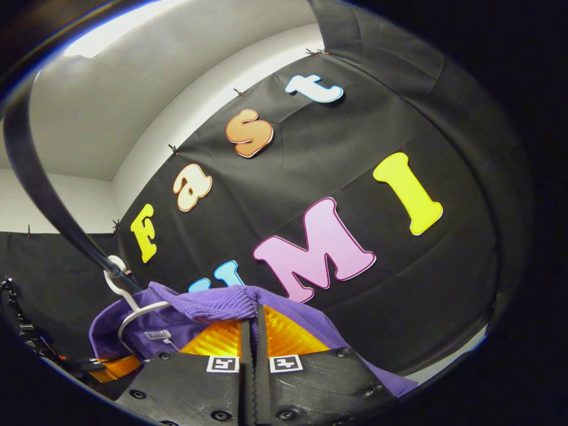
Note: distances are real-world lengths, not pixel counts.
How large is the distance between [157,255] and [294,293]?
0.723m

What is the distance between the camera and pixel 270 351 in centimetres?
7.6

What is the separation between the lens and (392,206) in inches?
20.54

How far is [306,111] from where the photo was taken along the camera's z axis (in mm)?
669

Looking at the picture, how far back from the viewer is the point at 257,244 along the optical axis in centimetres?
63.6

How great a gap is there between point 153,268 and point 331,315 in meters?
0.891

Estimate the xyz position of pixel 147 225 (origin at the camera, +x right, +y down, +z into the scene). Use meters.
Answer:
(-0.739, 0.073, 0.840)

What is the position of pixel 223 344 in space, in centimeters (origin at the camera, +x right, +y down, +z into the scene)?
(-3.0, 8.5, 7.9)

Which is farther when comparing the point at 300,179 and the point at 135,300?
the point at 300,179

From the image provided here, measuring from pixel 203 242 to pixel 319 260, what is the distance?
18.34 inches

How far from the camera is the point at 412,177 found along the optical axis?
1.680ft

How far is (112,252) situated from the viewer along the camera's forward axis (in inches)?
32.61

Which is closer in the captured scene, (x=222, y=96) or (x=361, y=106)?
(x=361, y=106)

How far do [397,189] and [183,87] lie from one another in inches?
85.99

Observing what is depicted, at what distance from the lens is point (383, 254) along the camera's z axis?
1.666 feet

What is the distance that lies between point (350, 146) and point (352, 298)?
56.2 centimetres

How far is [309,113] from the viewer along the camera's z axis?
0.663m

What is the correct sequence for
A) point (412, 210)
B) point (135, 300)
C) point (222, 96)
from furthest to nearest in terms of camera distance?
point (222, 96), point (412, 210), point (135, 300)

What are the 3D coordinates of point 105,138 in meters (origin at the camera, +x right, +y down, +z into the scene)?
(-1.785, -0.930, 1.134)

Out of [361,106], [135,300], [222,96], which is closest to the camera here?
[135,300]

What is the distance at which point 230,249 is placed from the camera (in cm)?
66.9

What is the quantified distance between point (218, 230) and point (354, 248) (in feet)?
1.633
